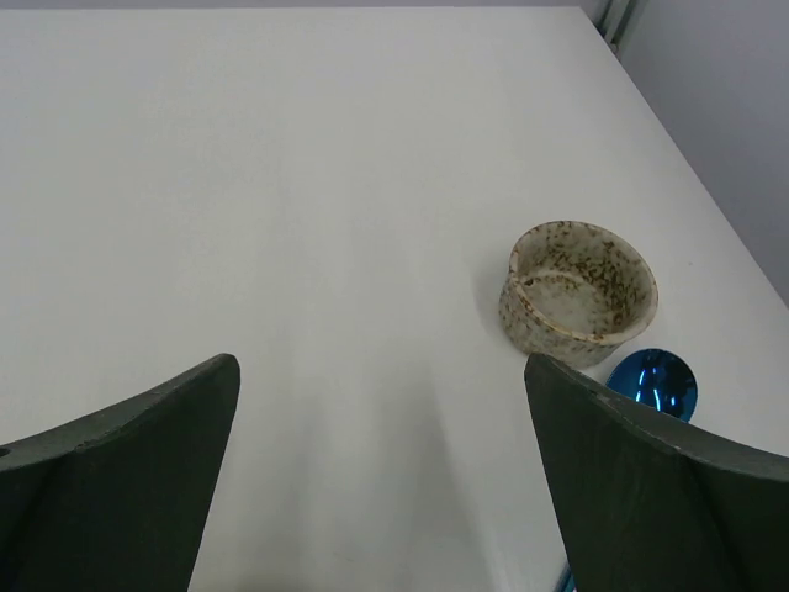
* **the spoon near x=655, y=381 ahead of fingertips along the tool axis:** 3.6 centimetres
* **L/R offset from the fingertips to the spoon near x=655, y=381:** Right by 12.8 centimetres
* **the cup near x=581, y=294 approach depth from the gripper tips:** 9.6 centimetres
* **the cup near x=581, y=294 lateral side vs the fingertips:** Right
